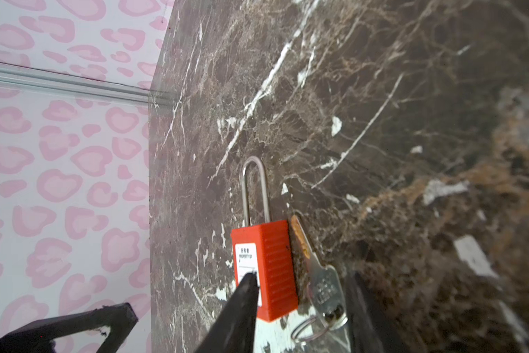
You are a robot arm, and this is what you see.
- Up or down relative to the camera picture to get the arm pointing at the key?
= down
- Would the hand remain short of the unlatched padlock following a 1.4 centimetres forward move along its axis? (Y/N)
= Y
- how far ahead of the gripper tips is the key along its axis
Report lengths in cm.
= 1.3
